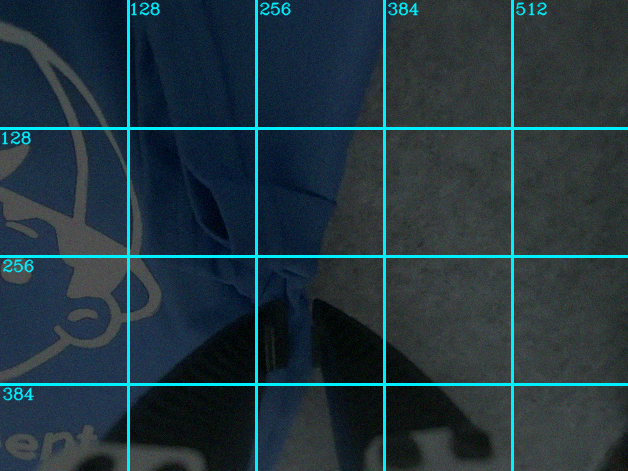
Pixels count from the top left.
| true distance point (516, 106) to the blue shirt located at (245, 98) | 9cm. |
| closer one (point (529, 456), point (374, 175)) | Point (374, 175). |
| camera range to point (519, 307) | 19cm. |
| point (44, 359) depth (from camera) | 17cm. |
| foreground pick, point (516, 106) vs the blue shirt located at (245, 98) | The blue shirt located at (245, 98). |
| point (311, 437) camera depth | 22cm. |
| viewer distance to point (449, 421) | 8cm. |
